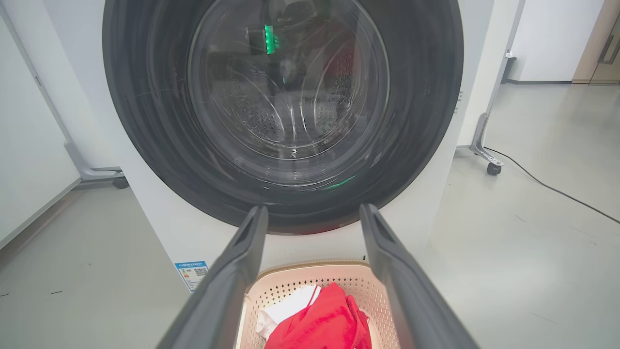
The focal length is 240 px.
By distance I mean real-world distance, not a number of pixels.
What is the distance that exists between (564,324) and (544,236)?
0.303 meters

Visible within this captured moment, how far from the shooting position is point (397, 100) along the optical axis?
0.336 metres

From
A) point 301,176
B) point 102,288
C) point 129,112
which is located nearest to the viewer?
point 129,112

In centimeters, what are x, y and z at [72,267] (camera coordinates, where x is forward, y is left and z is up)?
(63.8, 69.1, -27.4)

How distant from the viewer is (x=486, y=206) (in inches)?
31.89

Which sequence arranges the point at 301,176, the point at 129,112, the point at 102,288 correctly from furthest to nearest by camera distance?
the point at 102,288, the point at 301,176, the point at 129,112

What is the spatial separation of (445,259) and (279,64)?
0.628 meters

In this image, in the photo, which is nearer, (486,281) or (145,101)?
(145,101)

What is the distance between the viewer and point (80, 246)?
706mm

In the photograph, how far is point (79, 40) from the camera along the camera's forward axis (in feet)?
0.910

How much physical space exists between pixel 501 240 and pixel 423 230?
0.366 metres

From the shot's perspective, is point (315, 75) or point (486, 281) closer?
point (315, 75)

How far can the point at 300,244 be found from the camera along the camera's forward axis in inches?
19.11

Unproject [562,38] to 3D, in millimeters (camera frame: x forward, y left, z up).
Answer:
(2295, -2648, 1427)

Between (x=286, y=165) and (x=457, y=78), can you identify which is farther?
(x=286, y=165)

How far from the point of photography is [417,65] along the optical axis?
307 millimetres

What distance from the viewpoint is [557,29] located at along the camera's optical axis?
2259mm

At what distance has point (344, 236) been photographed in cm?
48.7

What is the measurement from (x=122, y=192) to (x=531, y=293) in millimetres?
1413

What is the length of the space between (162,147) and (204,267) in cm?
29.6

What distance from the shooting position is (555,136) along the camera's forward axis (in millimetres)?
1293

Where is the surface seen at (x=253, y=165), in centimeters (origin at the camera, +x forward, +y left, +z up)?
(40.9, 10.1, 1.1)

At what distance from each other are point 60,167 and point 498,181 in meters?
1.734
